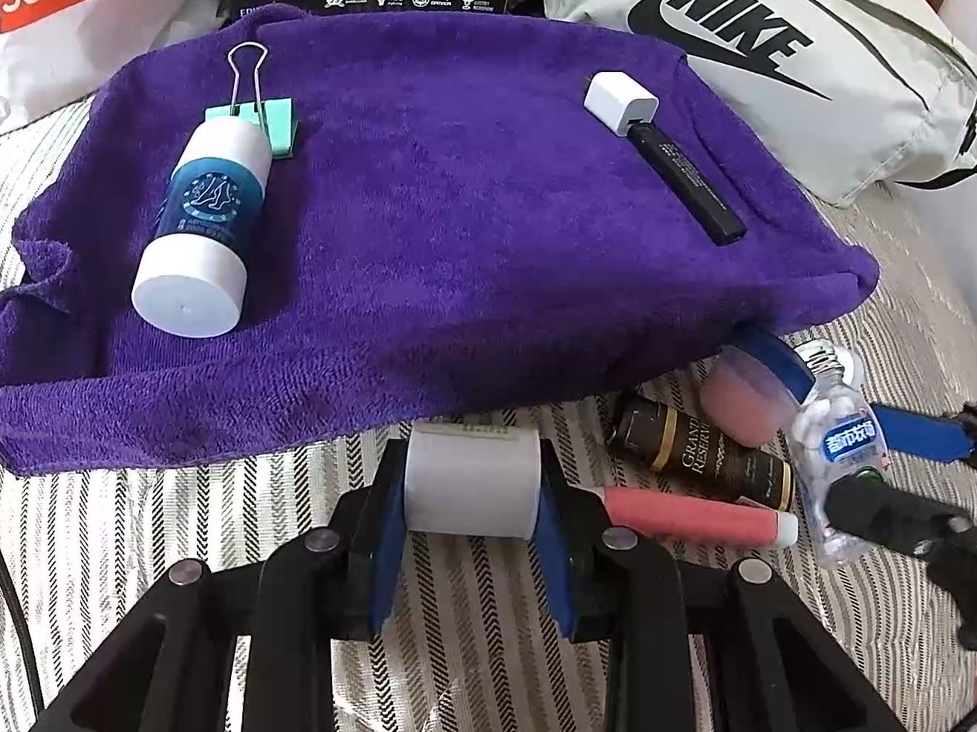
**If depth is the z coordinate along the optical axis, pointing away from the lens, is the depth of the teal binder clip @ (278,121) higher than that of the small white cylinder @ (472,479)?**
yes

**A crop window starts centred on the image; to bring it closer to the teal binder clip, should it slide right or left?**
left

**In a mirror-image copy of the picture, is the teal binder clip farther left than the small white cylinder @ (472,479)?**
no

